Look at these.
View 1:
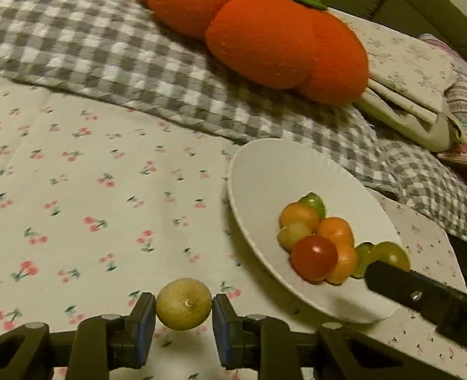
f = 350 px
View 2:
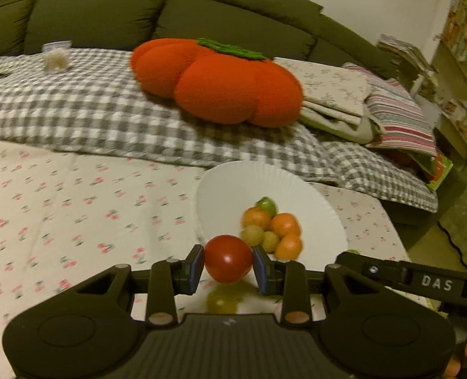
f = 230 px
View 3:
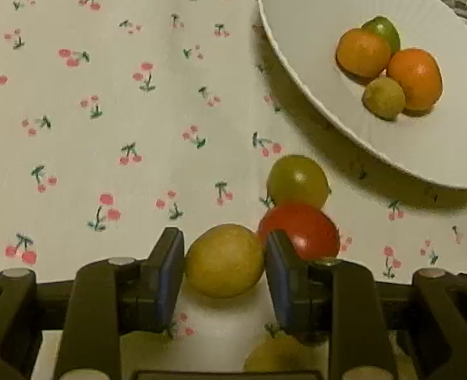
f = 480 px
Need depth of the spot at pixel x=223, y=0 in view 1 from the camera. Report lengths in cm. 35.0
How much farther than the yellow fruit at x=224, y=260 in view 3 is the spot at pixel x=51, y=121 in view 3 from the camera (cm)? 5.3
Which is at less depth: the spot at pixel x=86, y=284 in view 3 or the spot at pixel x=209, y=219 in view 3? spot at pixel x=86, y=284 in view 3
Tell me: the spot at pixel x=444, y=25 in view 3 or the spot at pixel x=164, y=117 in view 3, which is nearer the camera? spot at pixel x=164, y=117 in view 3
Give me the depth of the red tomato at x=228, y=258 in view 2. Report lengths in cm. 15.0
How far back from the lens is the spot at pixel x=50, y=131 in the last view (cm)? 21.9
